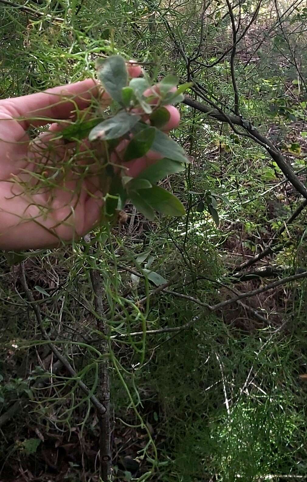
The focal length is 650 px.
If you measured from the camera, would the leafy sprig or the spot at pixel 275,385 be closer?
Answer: The leafy sprig.
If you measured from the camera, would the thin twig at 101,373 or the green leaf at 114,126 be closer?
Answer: The green leaf.
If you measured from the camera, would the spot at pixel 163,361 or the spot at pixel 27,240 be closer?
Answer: The spot at pixel 27,240.
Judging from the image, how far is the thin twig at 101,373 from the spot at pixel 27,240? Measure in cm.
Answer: 23.2 centimetres.
